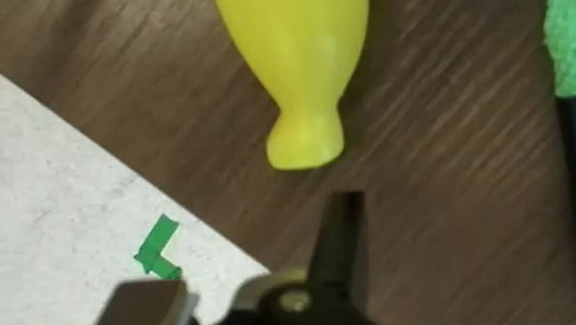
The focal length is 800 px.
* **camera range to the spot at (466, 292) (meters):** 0.188
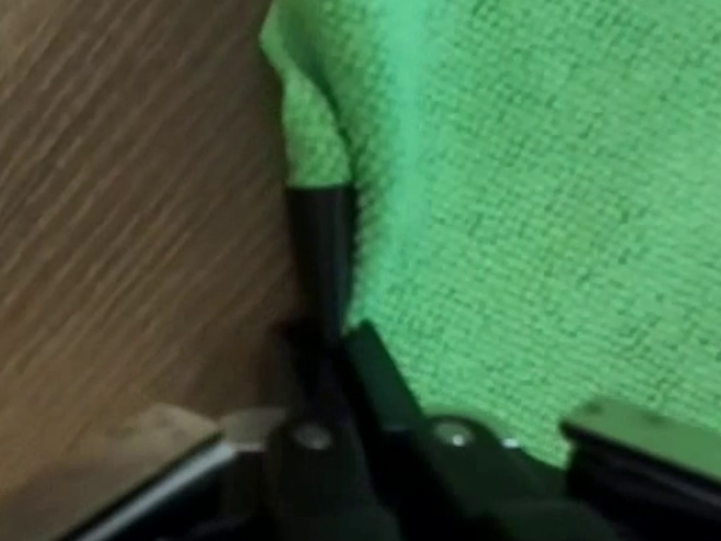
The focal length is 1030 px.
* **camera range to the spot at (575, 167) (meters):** 0.184
